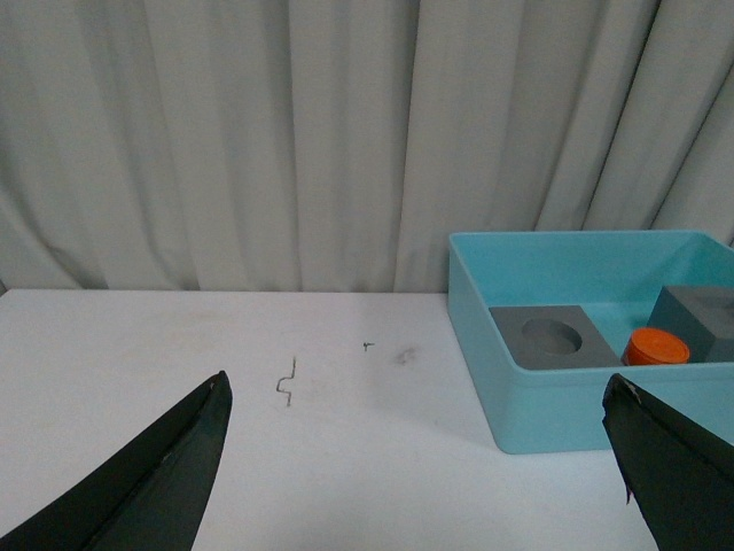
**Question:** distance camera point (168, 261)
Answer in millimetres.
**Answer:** 579 millimetres

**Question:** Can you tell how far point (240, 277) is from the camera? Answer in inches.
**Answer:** 23.2 inches

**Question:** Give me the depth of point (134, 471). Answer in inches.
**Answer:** 2.7 inches

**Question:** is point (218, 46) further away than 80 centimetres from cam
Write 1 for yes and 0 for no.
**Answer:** 0

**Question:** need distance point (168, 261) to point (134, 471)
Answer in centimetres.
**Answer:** 55.5 centimetres

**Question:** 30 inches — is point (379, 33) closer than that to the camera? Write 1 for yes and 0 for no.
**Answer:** 1

